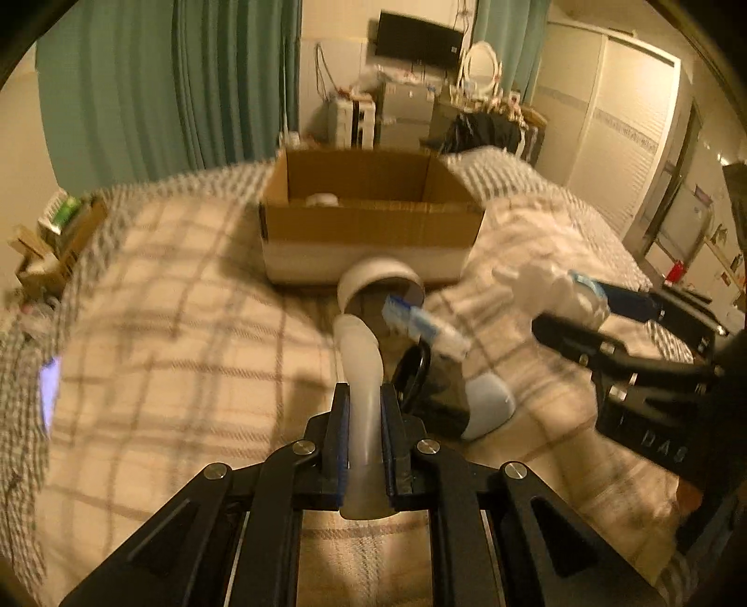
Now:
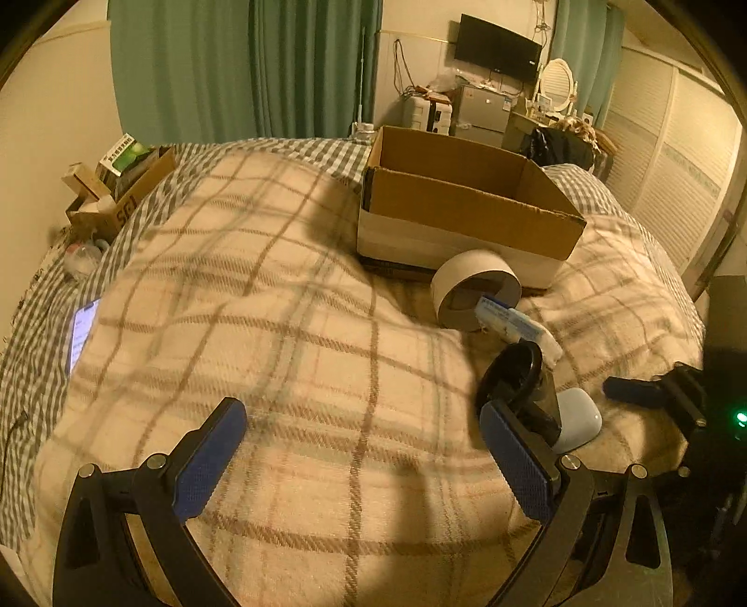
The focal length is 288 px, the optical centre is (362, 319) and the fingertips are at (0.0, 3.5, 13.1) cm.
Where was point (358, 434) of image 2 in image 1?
[268, 445]
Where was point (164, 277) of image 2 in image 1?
[107, 333]
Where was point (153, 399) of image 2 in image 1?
[114, 440]
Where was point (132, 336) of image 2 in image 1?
[91, 389]
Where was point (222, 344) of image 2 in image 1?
[158, 387]
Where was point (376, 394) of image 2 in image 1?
[281, 410]
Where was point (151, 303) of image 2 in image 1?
[101, 358]
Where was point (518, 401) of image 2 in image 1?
[412, 400]
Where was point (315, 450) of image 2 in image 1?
[234, 461]
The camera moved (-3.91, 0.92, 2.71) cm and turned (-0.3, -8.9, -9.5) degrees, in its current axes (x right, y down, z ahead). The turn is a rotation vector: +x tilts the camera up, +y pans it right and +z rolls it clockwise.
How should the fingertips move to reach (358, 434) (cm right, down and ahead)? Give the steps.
Match in image 1: (268, 445)
Lens distortion: too large to triangulate
Depth ≈ 12.6 cm
Right of the camera ≈ -0.2 cm
Down from the camera ≈ 5.3 cm
Offset = (right, down, depth) - fingertips = (-0.2, 5.3, 12.6) - (0.0, 3.5, 13.1) = (-0.2, 1.8, -0.5) cm
Between the fingers? maybe
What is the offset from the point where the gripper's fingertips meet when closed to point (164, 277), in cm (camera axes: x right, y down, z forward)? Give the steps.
Match in image 1: (107, 333)
Lens distortion: noticeable, but triangulation still works here
Corrected for the turn = (107, 333) rotated by (0.3, 8.9, 9.5) degrees = (179, 296)
Shift in y = 296 - 277 = 19 px
Pixels from centre = 296 - 319 = -23 px
Depth = (focal length · move down - pixels from centre · move ahead) / shift = (288 · 0.92 - (-23) · 2.71) / 19 = (264.96 - (-62.33)) / 19 = 327.29 / 19 = 17.2 cm
Right of the camera ≈ -14.5 cm
Down from the camera ≈ -3.1 cm
Offset = (right, down, depth) - fingertips = (-14.5, -3.1, 17.2) - (0.0, 3.5, 13.1) = (-14.5, -6.6, 4.1) cm
Between the fingers? no
